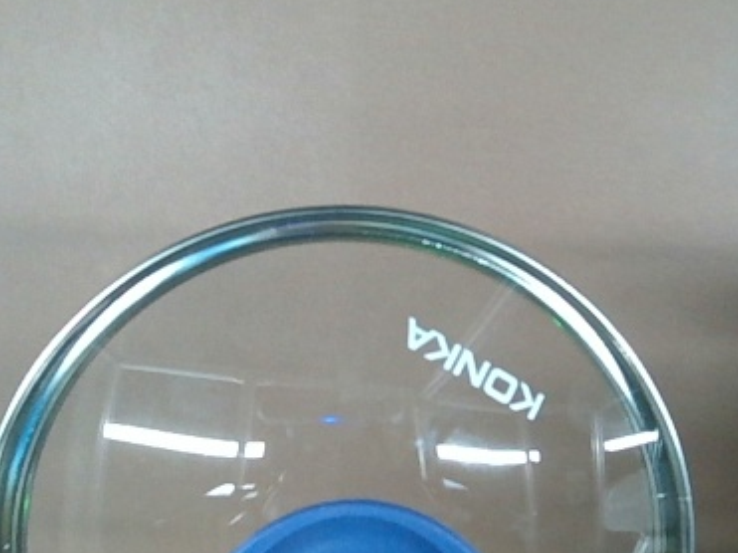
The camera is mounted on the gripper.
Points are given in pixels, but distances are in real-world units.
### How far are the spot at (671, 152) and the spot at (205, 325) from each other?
Approximately 27.0 centimeters.

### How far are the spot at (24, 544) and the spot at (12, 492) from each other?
Approximately 1.3 centimeters.

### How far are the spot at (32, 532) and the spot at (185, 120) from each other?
Approximately 24.4 centimeters.

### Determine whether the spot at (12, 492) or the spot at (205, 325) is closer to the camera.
The spot at (12, 492).

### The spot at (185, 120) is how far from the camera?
Approximately 44.4 centimeters.

